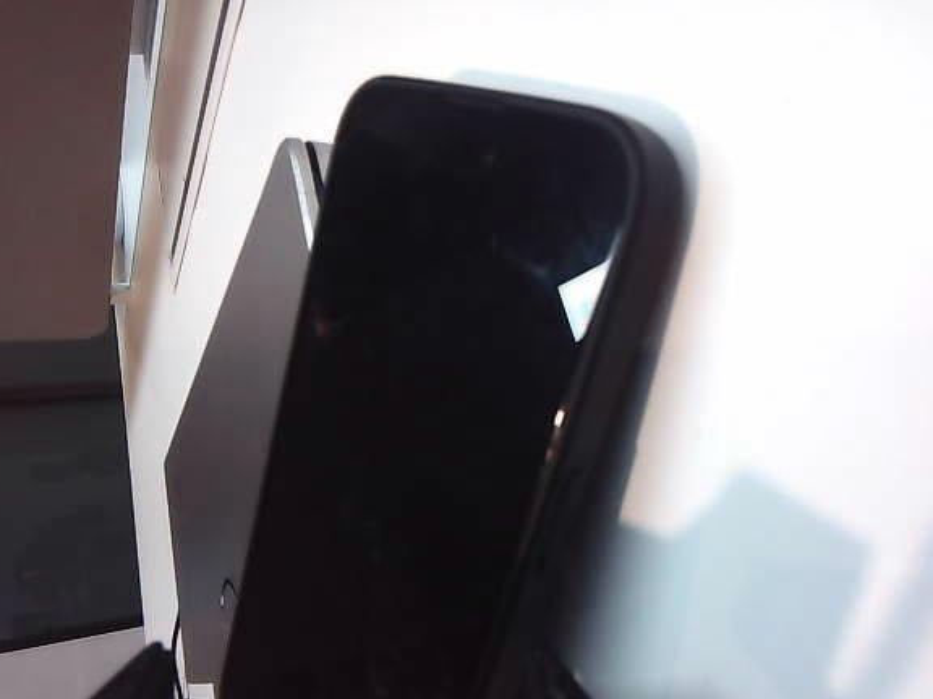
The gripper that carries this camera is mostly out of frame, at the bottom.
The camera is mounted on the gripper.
**How far apart are the fingertips and the phone at pixel 431,421 in metres?**
Around 0.044 metres.

